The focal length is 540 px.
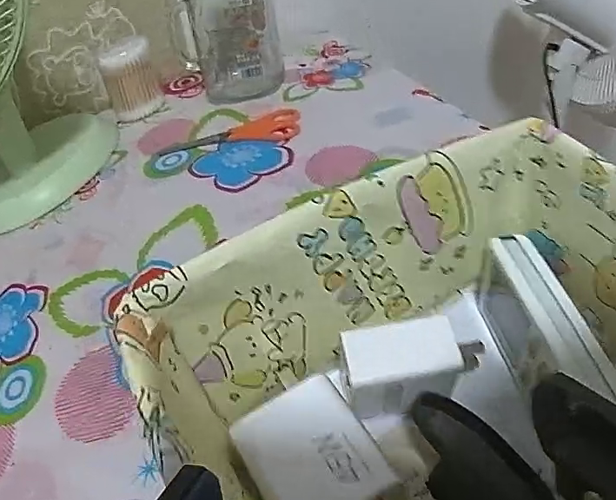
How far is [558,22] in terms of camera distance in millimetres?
581

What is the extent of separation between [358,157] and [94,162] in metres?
0.24

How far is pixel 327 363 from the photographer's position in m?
0.23

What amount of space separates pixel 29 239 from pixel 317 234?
1.046 ft

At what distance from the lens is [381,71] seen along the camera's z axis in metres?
0.51

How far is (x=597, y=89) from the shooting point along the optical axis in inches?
24.13

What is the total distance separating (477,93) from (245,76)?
18.18 inches

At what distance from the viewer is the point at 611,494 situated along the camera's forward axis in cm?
6.1

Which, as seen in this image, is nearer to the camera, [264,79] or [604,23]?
[264,79]

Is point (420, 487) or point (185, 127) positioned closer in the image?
point (420, 487)

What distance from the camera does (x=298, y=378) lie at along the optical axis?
0.23m

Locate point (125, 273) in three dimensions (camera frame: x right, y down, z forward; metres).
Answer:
(-0.123, 0.013, 0.345)

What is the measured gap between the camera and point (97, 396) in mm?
273

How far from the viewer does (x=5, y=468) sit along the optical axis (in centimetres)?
24.9

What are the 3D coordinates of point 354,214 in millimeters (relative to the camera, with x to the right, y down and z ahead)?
(17, -13, 201)

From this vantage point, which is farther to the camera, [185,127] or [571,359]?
[185,127]

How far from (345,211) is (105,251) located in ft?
0.77
